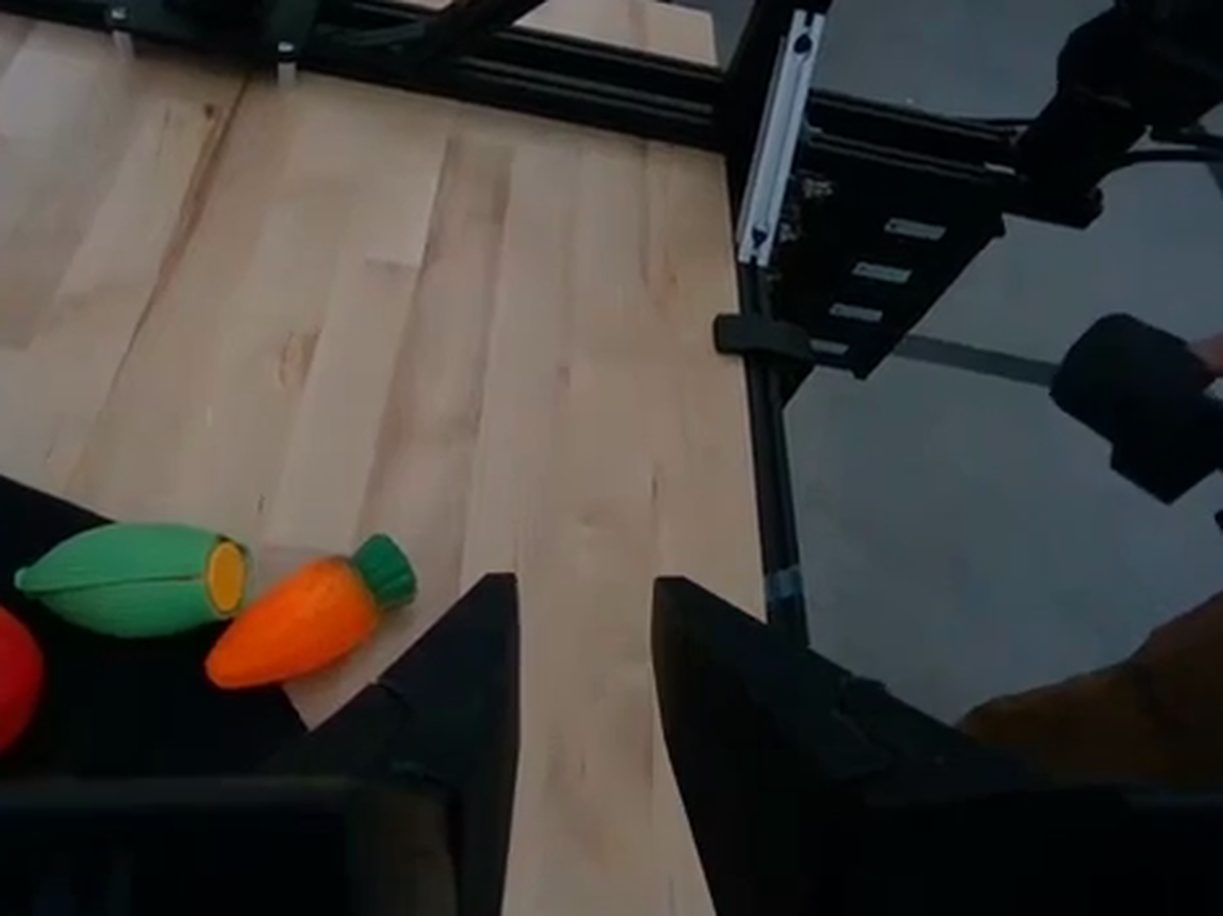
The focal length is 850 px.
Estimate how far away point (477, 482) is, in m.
0.428
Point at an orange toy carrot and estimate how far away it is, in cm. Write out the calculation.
Location: (303, 625)
Opposite edges: (213, 684), (404, 557)
Apparent size = √((404 − 213)² + (684 − 557)²) = 229 px
True size ≈ 9.1 cm
Depth = focal length × true size / apparent size = 850 × 9.1 / 229 = 33.8 cm
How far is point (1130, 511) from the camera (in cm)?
165.5
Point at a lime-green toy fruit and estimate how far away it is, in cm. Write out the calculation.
Location: (139, 581)
Opposite edges: (16, 580), (245, 580)
Apparent size = 245 − 16 = 229 px
True size ≈ 9.1 cm
Depth = focal length × true size / apparent size = 850 × 9.1 / 229 = 33.8 cm
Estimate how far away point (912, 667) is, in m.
1.385
